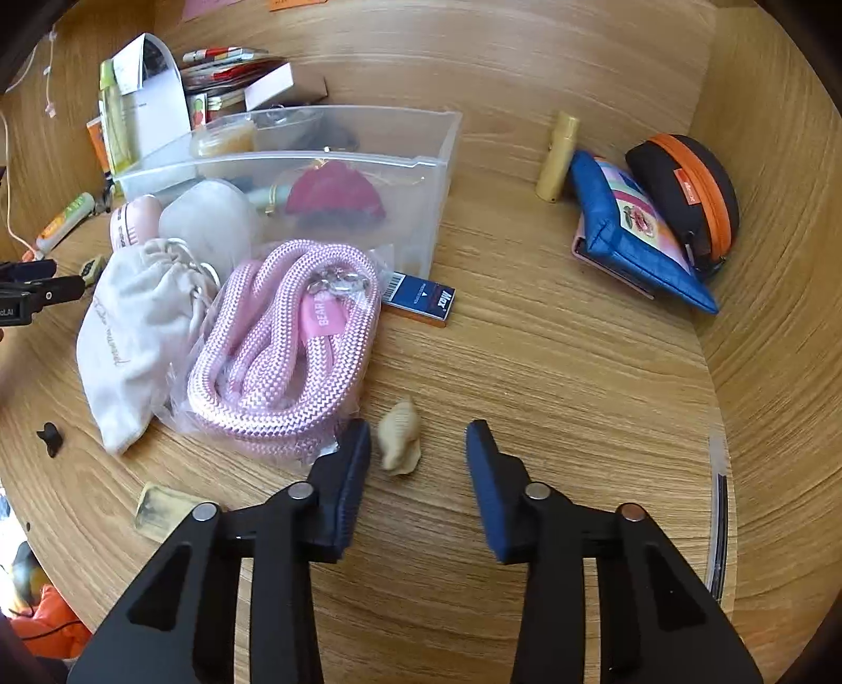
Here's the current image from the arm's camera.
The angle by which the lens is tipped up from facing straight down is 40 deg.
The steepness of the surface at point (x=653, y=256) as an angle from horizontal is 33 deg.
